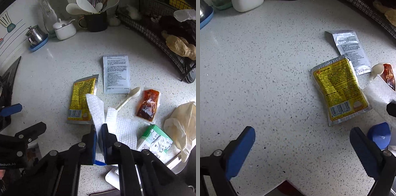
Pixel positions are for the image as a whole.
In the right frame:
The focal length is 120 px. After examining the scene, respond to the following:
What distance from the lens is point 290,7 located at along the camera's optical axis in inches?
10.03

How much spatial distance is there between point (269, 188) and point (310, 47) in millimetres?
250

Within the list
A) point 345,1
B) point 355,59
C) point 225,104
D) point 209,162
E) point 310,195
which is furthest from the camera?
point 345,1

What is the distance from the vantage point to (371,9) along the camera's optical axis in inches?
9.05

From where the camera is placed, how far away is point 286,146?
163 mm

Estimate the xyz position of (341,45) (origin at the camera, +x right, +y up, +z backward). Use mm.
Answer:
(86, 103, -215)

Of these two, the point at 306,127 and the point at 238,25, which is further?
the point at 238,25

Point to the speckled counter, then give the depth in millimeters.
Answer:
(251, 70), 194 millimeters

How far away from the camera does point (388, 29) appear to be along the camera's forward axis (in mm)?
230

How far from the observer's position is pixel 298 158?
0.521 feet

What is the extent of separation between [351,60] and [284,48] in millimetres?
127

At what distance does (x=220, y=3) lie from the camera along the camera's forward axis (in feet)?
0.745

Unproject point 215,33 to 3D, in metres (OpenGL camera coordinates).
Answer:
(-0.208, 0.156, -0.218)

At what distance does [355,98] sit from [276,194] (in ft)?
0.615

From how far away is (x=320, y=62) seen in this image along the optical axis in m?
0.206

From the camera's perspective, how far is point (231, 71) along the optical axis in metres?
0.191

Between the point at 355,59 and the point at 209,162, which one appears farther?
the point at 355,59

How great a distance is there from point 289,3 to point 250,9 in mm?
107
